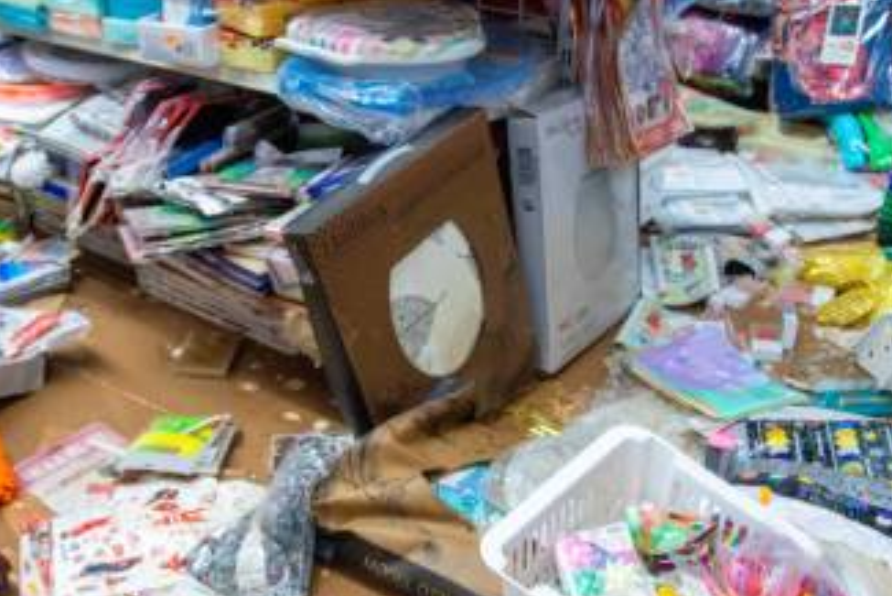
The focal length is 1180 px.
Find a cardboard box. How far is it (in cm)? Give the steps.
Position in the image: (418, 278)
Edges: (404, 410), (435, 124)
Span in pixels = sqrt((435 - 404)**2 + (410 - 124)**2) = 288 px
True span ~ 43.7 cm
Depth = focal length * true span / span in pixels = 1180 * 43.7 / 288 = 179.0 cm
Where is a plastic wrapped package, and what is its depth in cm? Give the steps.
Position in the image: (407, 92)
Edges: (281, 97), (542, 78)
Span in pixels = sqrt((542 - 281)**2 + (97 - 78)**2) = 262 px
True span ~ 39.6 cm
Depth = focal length * true span / span in pixels = 1180 * 39.6 / 262 = 178.4 cm
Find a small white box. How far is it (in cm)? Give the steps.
Position in the image: (569, 229)
Edges: (553, 92), (583, 350)
Span in pixels = sqrt((583 - 553)**2 + (350 - 92)**2) = 260 px
True span ~ 45.1 cm
Depth = focal length * true span / span in pixels = 1180 * 45.1 / 260 = 204.7 cm
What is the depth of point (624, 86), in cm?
193.3
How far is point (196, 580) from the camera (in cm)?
168.6
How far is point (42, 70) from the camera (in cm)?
237.8
